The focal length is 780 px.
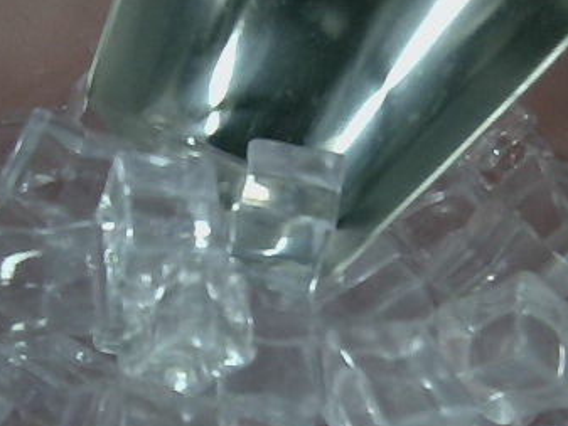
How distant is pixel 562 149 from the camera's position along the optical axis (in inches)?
8.30

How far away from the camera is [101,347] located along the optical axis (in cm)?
15.8

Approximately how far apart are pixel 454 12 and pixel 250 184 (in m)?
0.055

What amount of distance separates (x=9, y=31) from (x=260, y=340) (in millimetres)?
110

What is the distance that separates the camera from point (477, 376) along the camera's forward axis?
159 millimetres

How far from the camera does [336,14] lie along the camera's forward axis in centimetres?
16.9

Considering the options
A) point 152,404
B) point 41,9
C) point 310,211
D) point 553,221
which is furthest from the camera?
point 41,9

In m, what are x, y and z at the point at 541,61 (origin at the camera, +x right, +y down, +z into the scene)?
(0.051, -0.030, 0.161)

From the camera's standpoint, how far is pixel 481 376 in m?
0.159

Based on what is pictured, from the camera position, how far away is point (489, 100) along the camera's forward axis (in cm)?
16.9

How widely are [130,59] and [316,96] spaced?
0.051 metres

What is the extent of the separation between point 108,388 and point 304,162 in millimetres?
63

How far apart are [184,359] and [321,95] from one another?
0.212 ft

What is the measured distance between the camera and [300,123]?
0.580 ft

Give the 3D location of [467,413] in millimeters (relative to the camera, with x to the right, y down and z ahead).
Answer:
(38, 41, 158)

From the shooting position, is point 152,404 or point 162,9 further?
point 162,9

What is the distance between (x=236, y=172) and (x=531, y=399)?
80 millimetres

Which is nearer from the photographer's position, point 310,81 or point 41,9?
point 310,81

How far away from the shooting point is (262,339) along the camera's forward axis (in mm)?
160

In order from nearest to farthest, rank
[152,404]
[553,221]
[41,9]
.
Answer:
1. [152,404]
2. [553,221]
3. [41,9]

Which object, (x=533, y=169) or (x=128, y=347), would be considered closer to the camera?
(x=128, y=347)

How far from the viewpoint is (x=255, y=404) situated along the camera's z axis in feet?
0.499

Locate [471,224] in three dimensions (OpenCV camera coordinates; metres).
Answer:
(0.044, 0.003, 0.184)
